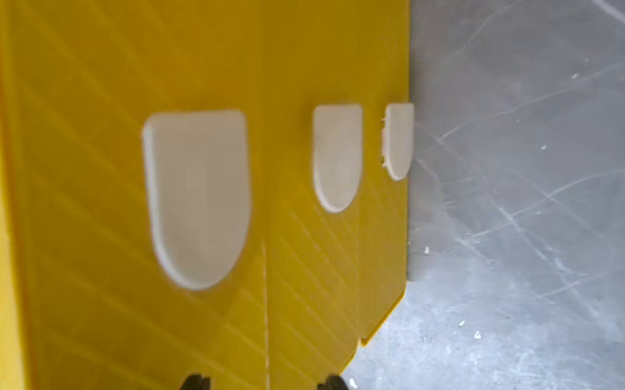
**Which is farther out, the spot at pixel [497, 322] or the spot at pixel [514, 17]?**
spot at pixel [497, 322]

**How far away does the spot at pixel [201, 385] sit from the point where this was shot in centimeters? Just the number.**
9.0

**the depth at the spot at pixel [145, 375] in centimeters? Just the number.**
9.7

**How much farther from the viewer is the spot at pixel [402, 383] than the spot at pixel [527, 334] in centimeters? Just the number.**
4.1

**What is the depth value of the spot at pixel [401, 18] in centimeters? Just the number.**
22.7

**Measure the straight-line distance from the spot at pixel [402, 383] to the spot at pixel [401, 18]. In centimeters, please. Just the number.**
21.7

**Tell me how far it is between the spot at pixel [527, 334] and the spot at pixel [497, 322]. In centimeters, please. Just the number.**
1.5

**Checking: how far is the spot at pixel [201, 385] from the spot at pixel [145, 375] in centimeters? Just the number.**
1.7

